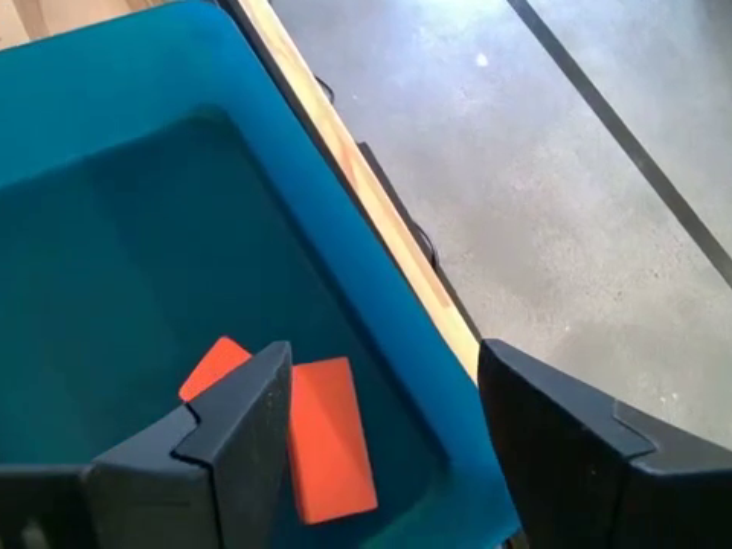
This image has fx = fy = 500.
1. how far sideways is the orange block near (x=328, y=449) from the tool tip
Left 1.6 cm.
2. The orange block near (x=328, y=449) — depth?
Approx. 19.8 cm.
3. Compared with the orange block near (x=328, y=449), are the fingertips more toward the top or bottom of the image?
Top.
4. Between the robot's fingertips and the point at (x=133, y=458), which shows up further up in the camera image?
The robot's fingertips.
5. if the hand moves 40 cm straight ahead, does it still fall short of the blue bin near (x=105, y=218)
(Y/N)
N.
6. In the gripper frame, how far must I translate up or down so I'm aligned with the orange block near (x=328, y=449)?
Down 7.8 cm.
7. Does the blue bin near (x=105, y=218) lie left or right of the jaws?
Left.
